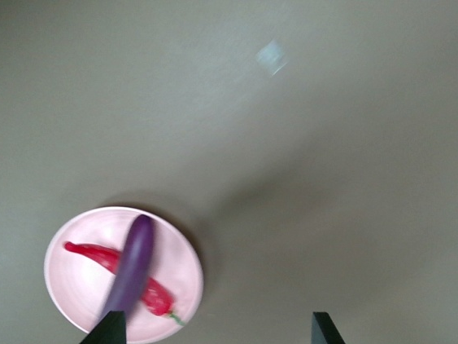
When the pink plate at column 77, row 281 and the red chili pepper at column 157, row 297 are compared by distance to the fingertips, the closer is the red chili pepper.
Compared with the jaws, the purple eggplant is off to the left.
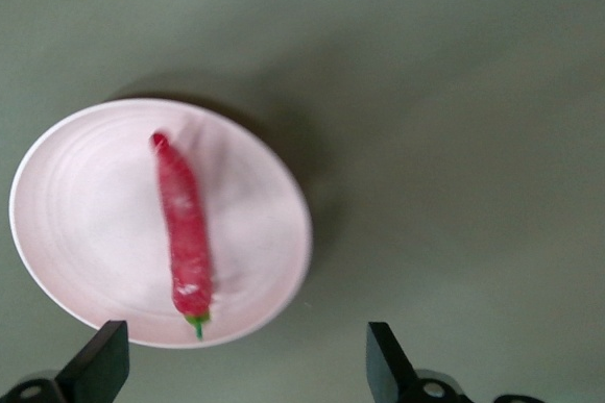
When the pink plate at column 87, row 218 and the red chili pepper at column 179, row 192 are compared by distance to the fingertips, the closer is the red chili pepper.
